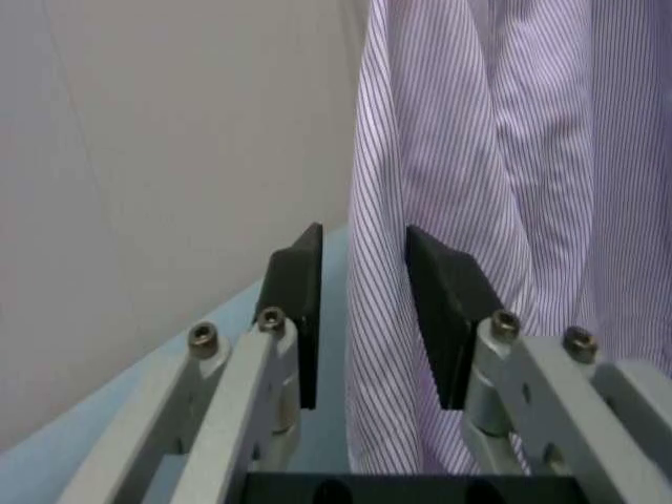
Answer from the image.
1. What distance separates the surface at [104, 198] from the camera (millimeters)? Roughly is fine.
494 mm.
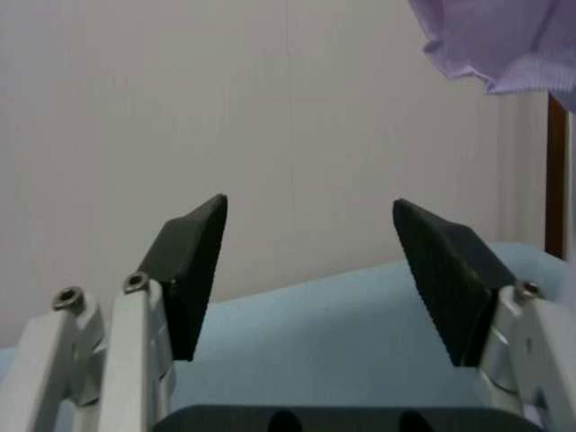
2. What distance separates the surface at [186, 85] from the camera (millimeters)? Roughly is fine.
518 mm.
